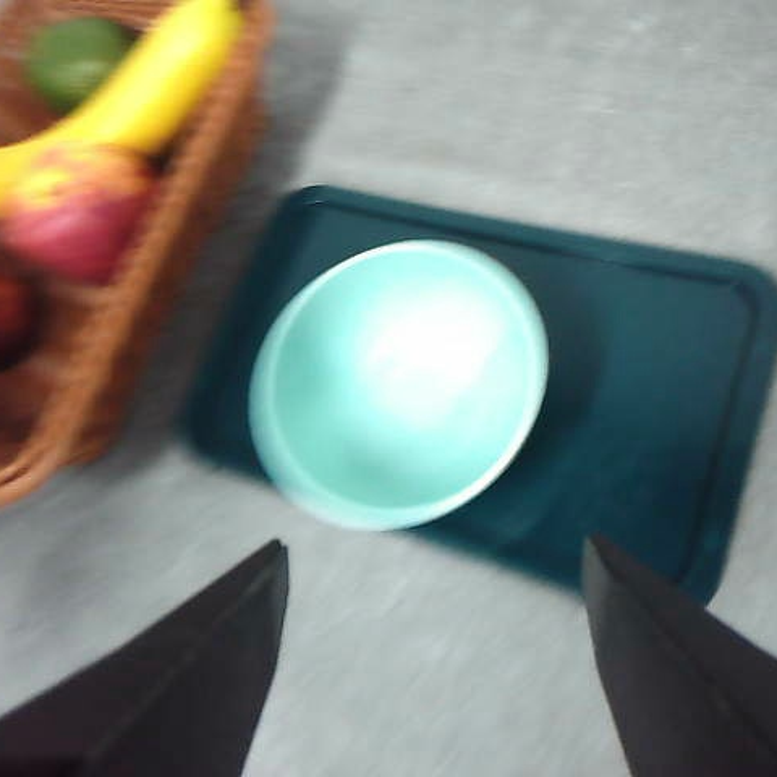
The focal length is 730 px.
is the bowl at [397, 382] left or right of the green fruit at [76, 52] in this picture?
right
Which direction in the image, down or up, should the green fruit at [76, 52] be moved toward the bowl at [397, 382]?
down
